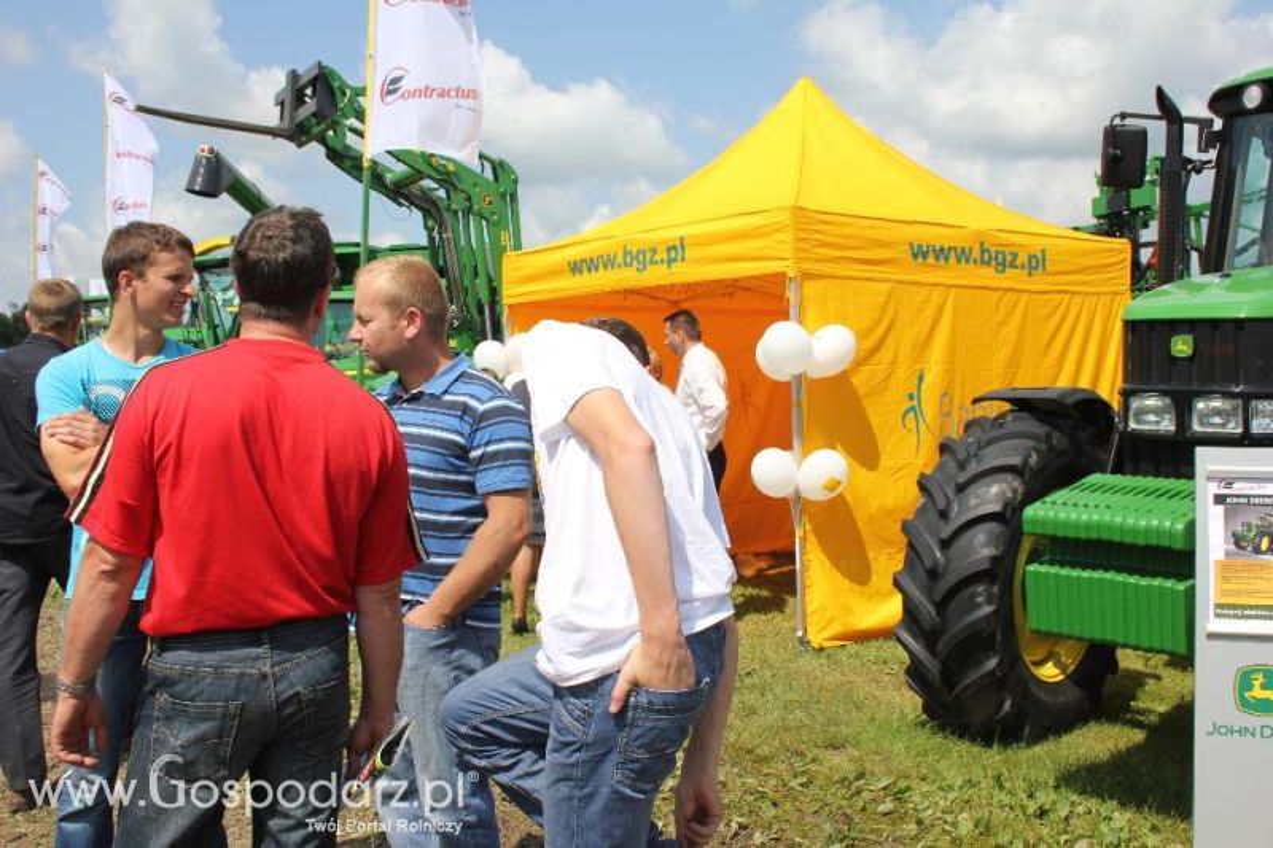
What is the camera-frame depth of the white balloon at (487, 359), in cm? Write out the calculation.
Edges: (495, 340), (495, 377)
Actual span across the view ≈ 28.2 cm
Span in pixels = 377 − 340 = 37 px
Focal length ≈ 1070 px
Depth = focal length × actual span ÷ span in pixels = 1070 × 28.2 ÷ 37 = 815.5 cm
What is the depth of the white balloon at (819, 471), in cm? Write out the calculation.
Edges: (823, 448), (823, 501)
Actual span across the view ≈ 28.2 cm
Span in pixels = 501 − 448 = 53 px
Depth = focal length × actual span ÷ span in pixels = 1070 × 28.2 ÷ 53 = 569.3 cm
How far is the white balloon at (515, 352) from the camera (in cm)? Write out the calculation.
Edges: (519, 332), (514, 371)
Actual span across the view ≈ 26.1 cm
Span in pixels = √((519 − 514)² + (371 − 332)²) = 39 px
Depth = focal length × actual span ÷ span in pixels = 1070 × 26.1 ÷ 39 = 716.1 cm
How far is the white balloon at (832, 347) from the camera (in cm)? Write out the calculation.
Edges: (833, 323), (833, 376)
Actual span across the view ≈ 27.8 cm
Span in pixels = 376 − 323 = 53 px
Depth = focal length × actual span ÷ span in pixels = 1070 × 27.8 ÷ 53 = 561.2 cm
